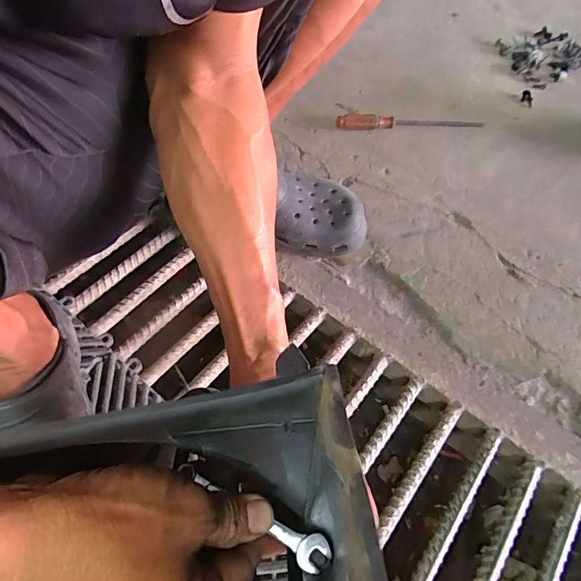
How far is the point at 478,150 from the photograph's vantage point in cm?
67.2

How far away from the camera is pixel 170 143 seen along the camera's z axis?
1.045 feet

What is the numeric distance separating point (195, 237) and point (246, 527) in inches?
7.73

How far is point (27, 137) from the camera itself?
24.7 cm

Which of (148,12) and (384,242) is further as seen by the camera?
(384,242)

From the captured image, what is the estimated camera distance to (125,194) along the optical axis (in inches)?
14.94

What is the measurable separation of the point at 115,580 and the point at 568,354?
52.2 centimetres

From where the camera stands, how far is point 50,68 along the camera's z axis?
0.26 metres

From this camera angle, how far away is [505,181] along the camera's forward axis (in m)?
0.64

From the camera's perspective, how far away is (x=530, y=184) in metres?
0.64

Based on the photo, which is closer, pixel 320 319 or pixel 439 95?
pixel 320 319

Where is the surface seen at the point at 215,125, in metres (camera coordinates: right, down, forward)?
(-0.053, -0.118, 0.308)

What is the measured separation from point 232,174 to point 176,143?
47 mm

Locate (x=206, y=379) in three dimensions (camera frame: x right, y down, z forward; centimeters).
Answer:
(-9.4, 10.0, 48.8)

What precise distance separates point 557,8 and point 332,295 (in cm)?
99.9

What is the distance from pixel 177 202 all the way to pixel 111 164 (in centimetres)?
6.7

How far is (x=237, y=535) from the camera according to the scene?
0.23 m

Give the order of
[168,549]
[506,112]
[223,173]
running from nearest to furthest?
[168,549], [223,173], [506,112]

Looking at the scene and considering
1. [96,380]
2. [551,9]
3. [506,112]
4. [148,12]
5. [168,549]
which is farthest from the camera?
[551,9]

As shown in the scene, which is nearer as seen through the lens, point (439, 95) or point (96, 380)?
point (96, 380)

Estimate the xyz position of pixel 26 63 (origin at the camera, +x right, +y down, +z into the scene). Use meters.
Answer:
(-0.147, -0.126, 0.239)

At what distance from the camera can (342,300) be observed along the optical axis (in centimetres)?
55.0
